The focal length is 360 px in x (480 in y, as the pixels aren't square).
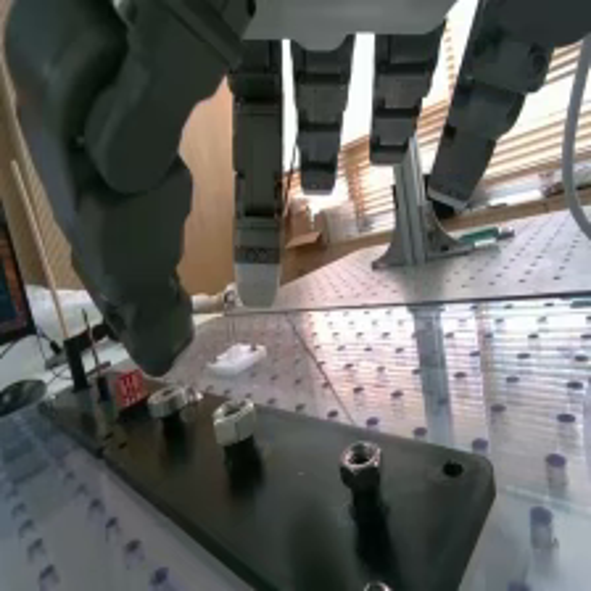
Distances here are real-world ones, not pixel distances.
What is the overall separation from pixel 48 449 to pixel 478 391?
0.28 metres

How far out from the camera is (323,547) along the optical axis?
107 millimetres

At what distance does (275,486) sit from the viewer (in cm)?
13.8

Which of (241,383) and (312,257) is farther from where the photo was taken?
(312,257)

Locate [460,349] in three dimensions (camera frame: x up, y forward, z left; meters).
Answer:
(-0.025, 0.219, -0.098)

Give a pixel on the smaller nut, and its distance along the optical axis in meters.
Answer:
(360, 465), 0.109 meters

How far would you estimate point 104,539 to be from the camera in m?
0.15

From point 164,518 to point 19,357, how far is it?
1.11 meters

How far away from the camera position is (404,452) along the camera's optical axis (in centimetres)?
13.5

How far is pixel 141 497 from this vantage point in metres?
0.17

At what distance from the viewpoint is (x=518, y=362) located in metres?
0.18

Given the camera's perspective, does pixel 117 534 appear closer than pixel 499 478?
No

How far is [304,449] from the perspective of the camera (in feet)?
0.51

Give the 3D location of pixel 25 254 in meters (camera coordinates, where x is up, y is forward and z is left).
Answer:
(0.194, 2.292, 1.753)

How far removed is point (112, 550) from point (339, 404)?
116 mm

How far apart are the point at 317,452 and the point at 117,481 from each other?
11.3 centimetres

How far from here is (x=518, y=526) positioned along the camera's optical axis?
0.10m

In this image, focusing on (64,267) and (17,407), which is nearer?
(17,407)
